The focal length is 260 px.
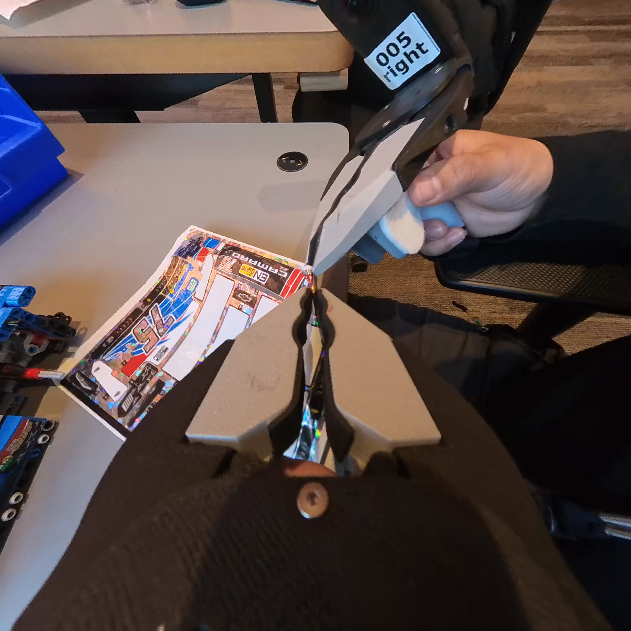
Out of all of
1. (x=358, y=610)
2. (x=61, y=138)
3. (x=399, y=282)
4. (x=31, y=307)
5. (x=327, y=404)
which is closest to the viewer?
(x=358, y=610)

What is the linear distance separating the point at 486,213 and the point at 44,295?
371mm

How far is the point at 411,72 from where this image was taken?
0.180 metres

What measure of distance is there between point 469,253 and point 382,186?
16.4 cm

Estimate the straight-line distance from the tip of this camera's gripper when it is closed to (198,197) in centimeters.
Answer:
20.5

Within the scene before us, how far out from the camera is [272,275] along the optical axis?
218 mm

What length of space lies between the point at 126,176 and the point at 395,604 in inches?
15.45

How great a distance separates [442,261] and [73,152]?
0.443 meters

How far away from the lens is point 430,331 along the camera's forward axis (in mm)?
302

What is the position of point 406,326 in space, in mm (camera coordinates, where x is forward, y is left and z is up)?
(311, -107, -13)

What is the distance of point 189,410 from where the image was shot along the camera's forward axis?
0.232 ft

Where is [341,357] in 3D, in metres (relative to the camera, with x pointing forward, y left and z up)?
(0.088, -0.009, -0.014)

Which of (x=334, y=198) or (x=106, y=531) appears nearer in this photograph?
(x=106, y=531)

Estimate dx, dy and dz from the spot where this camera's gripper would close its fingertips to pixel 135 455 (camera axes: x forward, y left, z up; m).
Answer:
(-0.092, 0.041, -0.047)

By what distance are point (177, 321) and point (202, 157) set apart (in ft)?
0.688

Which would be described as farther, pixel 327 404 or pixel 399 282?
pixel 399 282

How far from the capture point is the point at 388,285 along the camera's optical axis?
1008 millimetres

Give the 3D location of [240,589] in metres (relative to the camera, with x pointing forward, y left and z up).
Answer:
(0.040, 0.011, -0.041)

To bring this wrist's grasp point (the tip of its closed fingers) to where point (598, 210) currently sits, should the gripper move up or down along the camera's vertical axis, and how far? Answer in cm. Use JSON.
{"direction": "up", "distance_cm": 6.3}

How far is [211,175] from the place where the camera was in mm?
291

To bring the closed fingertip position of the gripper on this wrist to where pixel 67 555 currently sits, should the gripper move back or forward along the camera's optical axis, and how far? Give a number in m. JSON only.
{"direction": "back", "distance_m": 0.106}

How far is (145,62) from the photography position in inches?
11.30

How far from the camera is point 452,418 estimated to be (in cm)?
6.9

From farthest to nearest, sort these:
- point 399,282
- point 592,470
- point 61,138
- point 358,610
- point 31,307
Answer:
point 399,282, point 61,138, point 31,307, point 592,470, point 358,610

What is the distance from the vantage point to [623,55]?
1607mm

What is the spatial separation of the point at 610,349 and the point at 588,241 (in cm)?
10.2

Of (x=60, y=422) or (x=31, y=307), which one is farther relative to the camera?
(x=31, y=307)
